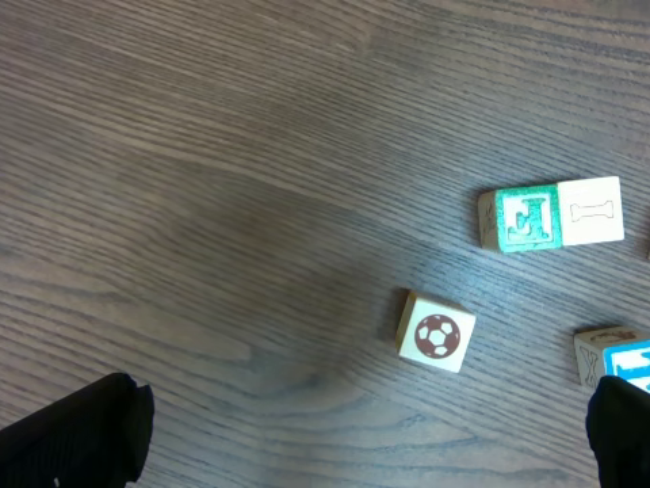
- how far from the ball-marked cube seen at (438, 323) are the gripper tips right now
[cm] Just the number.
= 12.2
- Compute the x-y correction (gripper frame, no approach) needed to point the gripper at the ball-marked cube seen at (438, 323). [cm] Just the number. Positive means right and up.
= [4.1, -5.4]
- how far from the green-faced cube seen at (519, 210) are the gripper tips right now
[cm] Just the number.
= 14.7
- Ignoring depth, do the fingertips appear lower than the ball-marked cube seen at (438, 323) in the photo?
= yes
